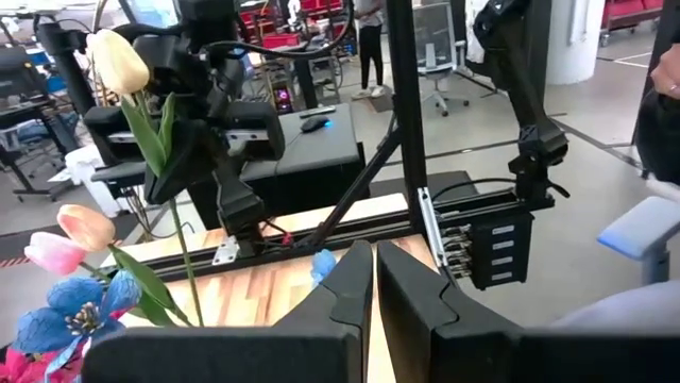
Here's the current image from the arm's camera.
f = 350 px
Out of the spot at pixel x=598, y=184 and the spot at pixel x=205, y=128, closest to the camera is the spot at pixel x=205, y=128.
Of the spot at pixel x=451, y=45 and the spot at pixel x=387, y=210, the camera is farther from the spot at pixel x=451, y=45.
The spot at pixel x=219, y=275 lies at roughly 28.7 inches from the camera.
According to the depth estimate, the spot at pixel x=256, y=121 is 12.1 inches from the camera.
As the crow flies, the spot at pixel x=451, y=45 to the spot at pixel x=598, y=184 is 85.1 inches.
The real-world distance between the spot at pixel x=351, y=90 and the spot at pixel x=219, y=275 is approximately 150.8 inches.
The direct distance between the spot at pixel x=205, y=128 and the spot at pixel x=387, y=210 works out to 22.1 inches.
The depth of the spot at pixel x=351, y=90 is 167.5 inches.
